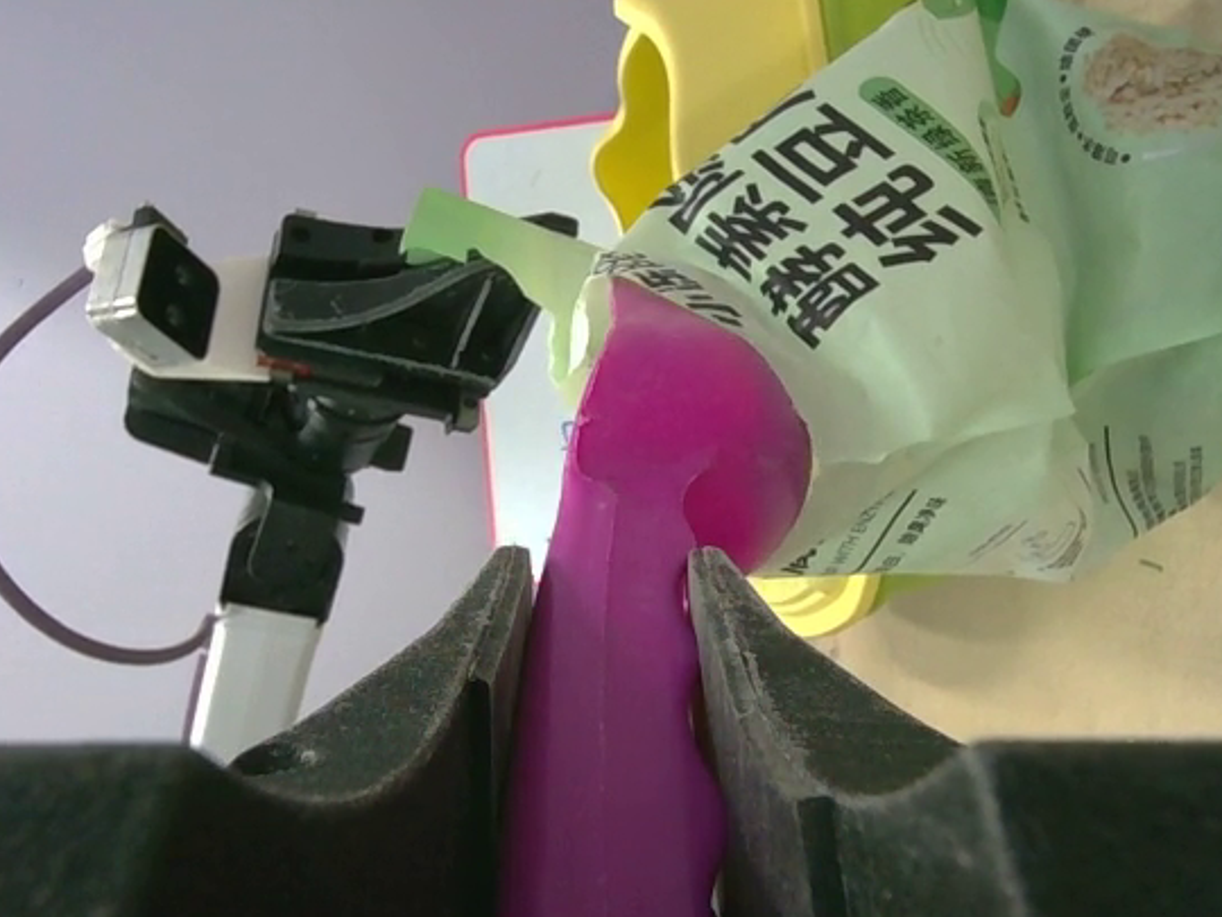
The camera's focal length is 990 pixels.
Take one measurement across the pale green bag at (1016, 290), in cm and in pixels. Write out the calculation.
Real size ~ 17.4 cm
Edge pixels: (902, 13), (1121, 544)
Size in pixels = sqrt((1121 - 902)**2 + (544 - 13)**2) = 574 px
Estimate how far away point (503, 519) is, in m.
0.946
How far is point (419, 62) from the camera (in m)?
1.002
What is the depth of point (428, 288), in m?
0.375
